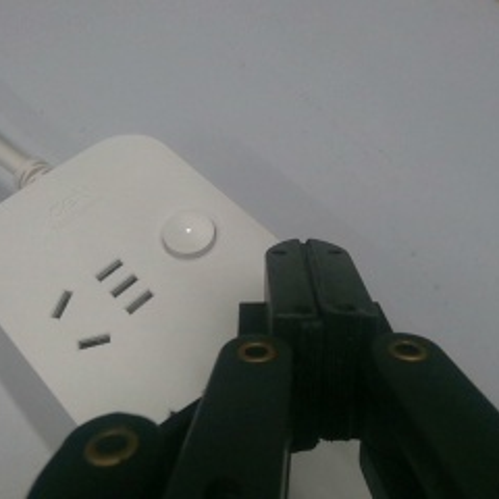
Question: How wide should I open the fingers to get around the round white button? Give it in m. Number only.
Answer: 0.014

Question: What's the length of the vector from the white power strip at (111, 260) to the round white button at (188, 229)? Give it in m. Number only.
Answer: 0.022

